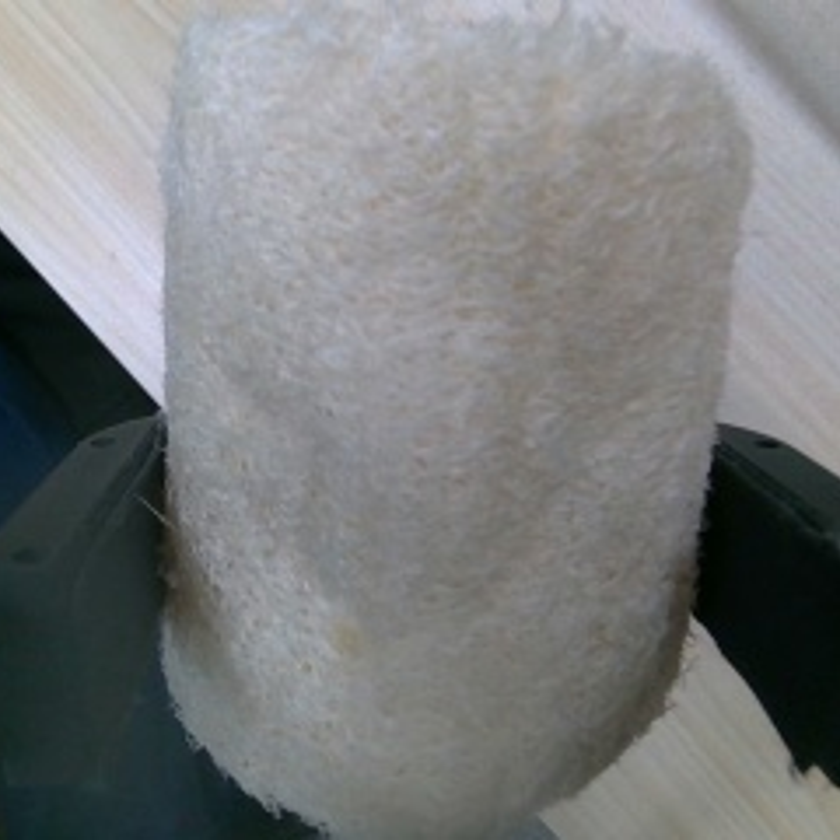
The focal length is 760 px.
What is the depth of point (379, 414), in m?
0.066
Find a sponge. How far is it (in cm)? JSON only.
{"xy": [439, 404], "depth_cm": 6.5}
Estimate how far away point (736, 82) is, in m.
0.164
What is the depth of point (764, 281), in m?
0.171
